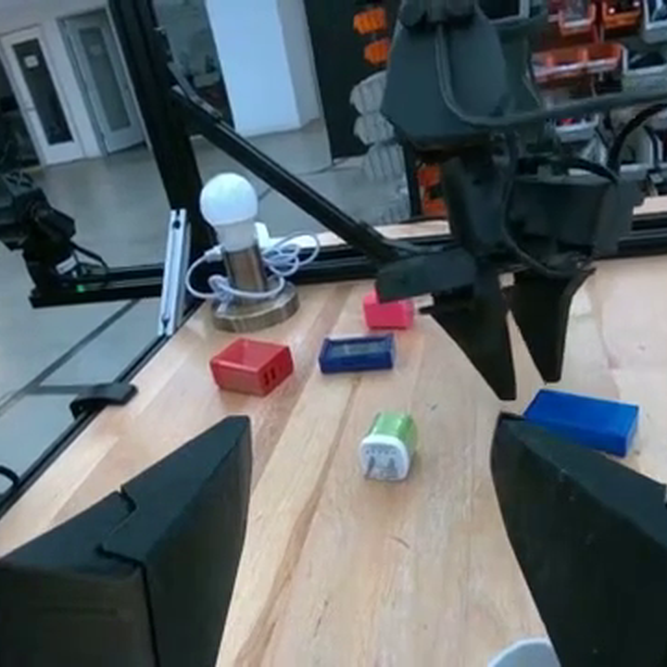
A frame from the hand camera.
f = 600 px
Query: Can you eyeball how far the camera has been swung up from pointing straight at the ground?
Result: Roughly 63 deg.
